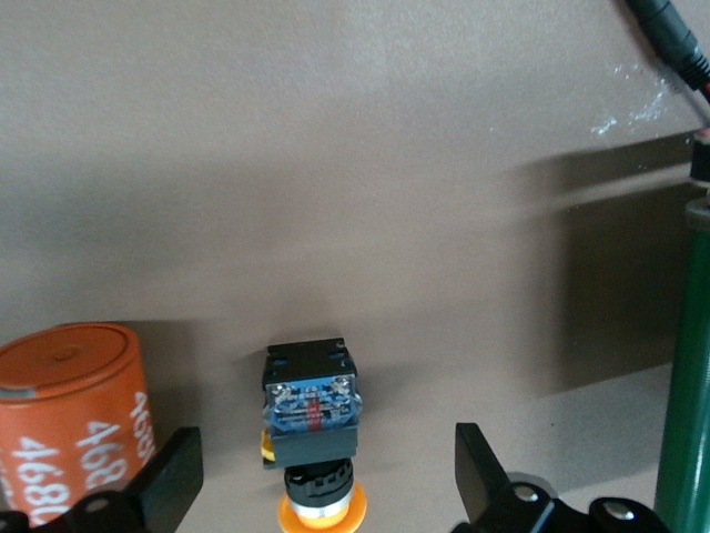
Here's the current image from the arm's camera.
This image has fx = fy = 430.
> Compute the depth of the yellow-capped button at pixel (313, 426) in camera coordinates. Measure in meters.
0.164 m.
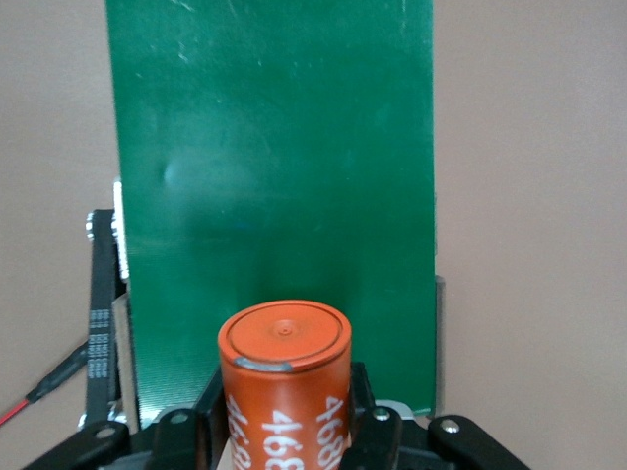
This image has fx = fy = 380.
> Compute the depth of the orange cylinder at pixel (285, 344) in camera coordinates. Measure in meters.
0.113 m.
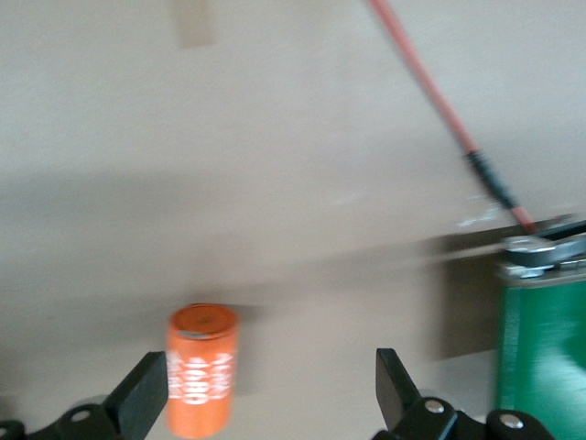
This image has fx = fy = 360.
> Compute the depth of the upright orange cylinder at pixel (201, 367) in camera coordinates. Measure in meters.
0.231 m.
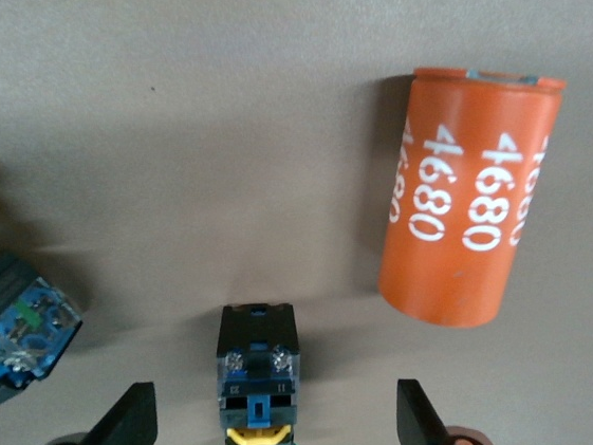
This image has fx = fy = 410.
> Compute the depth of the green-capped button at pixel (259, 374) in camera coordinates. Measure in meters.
0.145 m.
